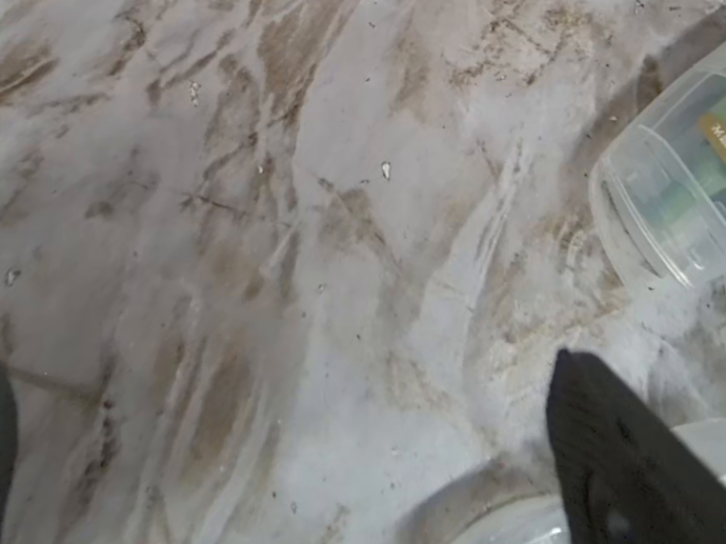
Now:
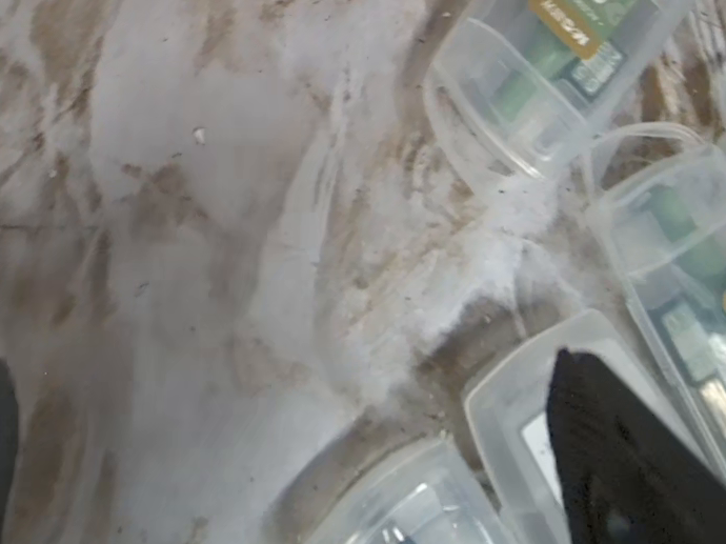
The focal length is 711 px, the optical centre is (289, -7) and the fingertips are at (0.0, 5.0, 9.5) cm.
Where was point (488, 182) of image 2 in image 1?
[639, 277]
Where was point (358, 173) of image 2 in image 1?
[518, 238]
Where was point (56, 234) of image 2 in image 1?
[256, 222]
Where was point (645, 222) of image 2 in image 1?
out of view
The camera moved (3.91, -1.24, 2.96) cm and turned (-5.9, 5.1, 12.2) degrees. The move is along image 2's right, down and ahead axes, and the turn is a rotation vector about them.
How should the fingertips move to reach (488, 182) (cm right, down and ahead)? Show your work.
Same point in image 1: (639, 277)
Lens distortion: small
Corrected for the turn = (639, 277) rotated by (5.9, -5.1, -12.2) degrees = (595, 119)
Parallax in x = 595 − 488 = 107 px
Pixels from centre = 595 − 289 = 306 px
Depth = (focal length × move right − pixels from centre × move ahead) / parallax = (711 × 3.91 − 306 × 2.96) / 107 = (2780.01 − 905.76) / 107 = 1874.25 / 107 = 17.5 cm
Right of the camera ≈ 4.9 cm
Down from the camera ≈ 4.3 cm
Offset = (right, down, depth) − fingertips = (4.9, 4.3, 17.5) − (0.0, 5.0, 9.5) = (4.9, -0.7, 8.0) cm
Between the fingers? no
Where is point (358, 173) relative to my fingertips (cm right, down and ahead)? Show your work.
Same point in image 1: (518, 238)
Lens distortion: small
Corrected for the turn = (518, 238) rotated by (5.9, -5.1, -12.2) degrees = (482, 110)
Parallax in x = 482 − 358 = 124 px
Pixels from centre = 482 − 289 = 193 px
Depth = (focal length × move right − pixels from centre × move ahead) / parallax = (711 × 3.91 − 193 × 2.96) / 124 = (2780.01 − 571.28) / 124 = 2208.73 / 124 = 17.8 cm
Right of the camera ≈ 1.7 cm
Down from the camera ≈ 4.2 cm
Offset = (right, down, depth) − fingertips = (1.7, 4.2, 17.8) − (0.0, 5.0, 9.5) = (1.7, -0.8, 8.3) cm
Between the fingers? no
